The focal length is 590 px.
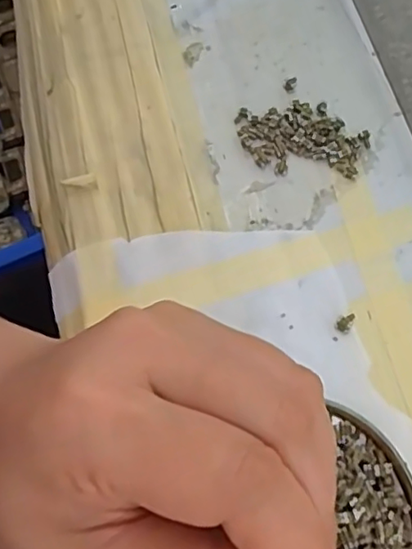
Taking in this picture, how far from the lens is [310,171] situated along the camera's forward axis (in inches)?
9.65

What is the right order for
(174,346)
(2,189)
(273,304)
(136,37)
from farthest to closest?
(2,189)
(136,37)
(273,304)
(174,346)

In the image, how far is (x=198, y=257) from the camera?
0.775 feet

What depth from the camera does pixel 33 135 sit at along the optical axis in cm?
26.9

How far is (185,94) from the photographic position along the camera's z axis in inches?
10.35

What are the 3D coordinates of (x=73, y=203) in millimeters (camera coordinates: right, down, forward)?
(-52, -30, 245)

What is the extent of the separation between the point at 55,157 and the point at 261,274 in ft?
0.331

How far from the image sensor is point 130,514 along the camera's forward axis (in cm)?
16.4

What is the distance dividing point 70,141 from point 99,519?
0.491ft

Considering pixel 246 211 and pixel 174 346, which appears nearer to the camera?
pixel 174 346

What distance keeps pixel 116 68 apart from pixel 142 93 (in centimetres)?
1.9

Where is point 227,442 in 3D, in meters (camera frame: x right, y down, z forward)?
(0.006, 0.036, 0.139)

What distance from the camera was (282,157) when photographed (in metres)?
0.248

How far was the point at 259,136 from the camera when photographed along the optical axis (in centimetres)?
25.1

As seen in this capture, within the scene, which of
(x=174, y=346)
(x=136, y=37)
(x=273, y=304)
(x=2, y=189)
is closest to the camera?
(x=174, y=346)

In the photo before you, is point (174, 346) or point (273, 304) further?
point (273, 304)

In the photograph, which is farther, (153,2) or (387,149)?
(153,2)

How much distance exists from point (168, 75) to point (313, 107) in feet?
0.227

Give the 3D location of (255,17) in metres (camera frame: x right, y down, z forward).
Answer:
(0.024, -0.128, 0.275)

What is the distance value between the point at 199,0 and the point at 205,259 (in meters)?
0.140

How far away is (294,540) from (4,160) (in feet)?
1.700

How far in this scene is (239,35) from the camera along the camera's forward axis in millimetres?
273

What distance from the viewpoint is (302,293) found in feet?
0.748
